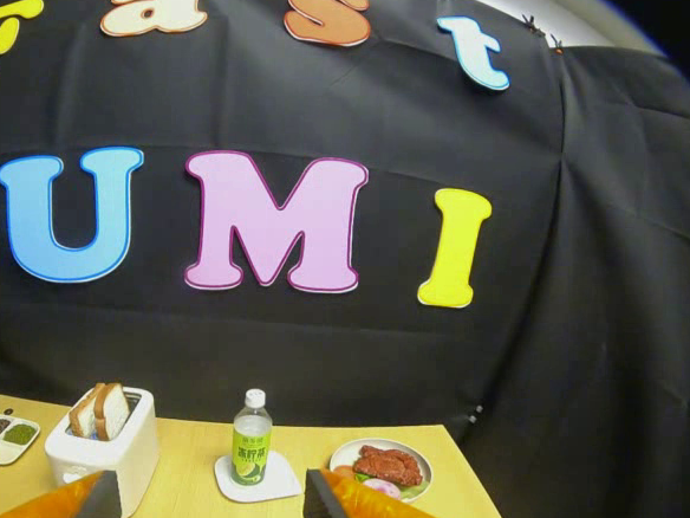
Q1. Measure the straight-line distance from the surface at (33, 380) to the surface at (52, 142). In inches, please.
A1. 26.0in

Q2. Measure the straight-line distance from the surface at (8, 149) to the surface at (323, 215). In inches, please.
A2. 27.6in

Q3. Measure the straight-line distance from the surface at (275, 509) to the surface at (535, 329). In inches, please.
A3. 31.3in

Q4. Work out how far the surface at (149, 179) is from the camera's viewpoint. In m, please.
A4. 0.676m

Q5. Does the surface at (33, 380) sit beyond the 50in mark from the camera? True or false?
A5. false

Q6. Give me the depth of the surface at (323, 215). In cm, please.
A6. 77.3cm

